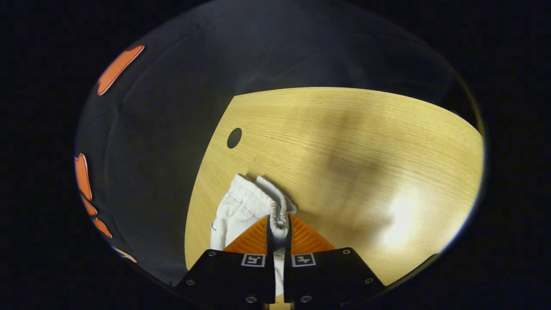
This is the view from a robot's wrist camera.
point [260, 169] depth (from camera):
23.8 cm.
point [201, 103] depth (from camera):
32.8 cm.
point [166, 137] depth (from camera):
27.5 cm.
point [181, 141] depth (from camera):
32.0 cm.
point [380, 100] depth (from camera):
13.8 cm.
